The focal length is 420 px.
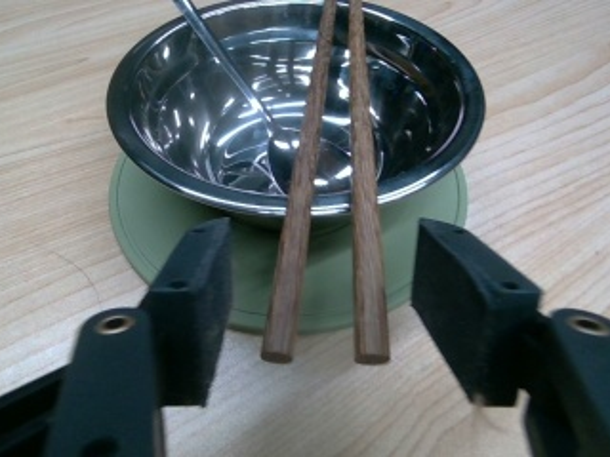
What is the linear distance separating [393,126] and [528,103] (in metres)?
0.104

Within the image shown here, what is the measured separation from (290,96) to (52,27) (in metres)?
0.198

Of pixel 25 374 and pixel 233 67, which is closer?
pixel 25 374

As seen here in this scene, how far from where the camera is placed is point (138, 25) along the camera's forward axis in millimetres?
278

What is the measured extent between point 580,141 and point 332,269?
154 mm

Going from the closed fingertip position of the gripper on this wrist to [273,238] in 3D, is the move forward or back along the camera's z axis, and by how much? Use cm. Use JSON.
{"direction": "forward", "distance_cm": 5.2}

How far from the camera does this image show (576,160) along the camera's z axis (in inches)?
8.21

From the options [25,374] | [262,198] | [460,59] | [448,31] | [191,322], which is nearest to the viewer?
[191,322]

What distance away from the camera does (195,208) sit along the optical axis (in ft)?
0.572

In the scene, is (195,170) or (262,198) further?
(195,170)

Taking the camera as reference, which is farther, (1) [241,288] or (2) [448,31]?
(2) [448,31]

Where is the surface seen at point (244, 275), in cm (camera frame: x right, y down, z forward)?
(-2.3, 1.8, 15.6)

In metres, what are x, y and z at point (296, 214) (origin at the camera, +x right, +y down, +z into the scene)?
(-0.002, -0.003, 0.090)

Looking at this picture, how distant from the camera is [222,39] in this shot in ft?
0.617

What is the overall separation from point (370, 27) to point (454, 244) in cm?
13.9

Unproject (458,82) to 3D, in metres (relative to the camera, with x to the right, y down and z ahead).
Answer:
(0.058, -0.055, 0.159)

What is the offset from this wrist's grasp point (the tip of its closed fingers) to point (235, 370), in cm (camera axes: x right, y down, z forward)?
(-2.7, 4.0, 2.4)

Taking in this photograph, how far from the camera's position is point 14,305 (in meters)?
0.148

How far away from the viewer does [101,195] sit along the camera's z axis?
0.183 meters

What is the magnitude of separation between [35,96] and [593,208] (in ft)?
0.956

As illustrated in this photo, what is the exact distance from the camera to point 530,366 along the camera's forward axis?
0.233 ft

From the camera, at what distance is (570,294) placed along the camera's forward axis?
0.533 ft

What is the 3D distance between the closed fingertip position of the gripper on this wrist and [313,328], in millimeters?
42

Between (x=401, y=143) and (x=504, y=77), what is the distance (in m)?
0.122

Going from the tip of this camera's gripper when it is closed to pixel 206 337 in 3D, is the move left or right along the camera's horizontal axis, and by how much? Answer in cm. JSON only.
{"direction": "left", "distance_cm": 2.1}

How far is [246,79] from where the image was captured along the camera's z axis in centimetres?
19.3

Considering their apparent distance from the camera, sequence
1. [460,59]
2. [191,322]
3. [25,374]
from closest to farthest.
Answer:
[191,322], [25,374], [460,59]
